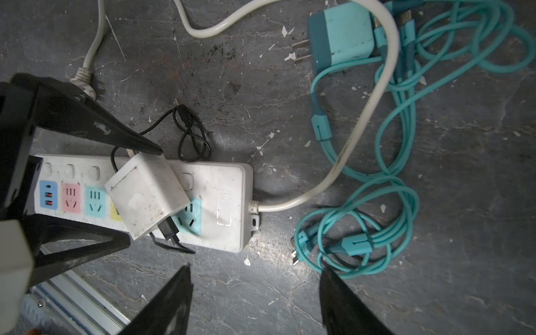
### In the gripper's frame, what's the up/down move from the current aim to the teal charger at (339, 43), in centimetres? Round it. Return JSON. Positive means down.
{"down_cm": -10}

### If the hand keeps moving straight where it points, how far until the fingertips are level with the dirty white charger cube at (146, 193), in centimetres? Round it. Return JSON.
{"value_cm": 7}

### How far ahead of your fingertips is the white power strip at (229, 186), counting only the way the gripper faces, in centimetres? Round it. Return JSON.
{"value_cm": 9}

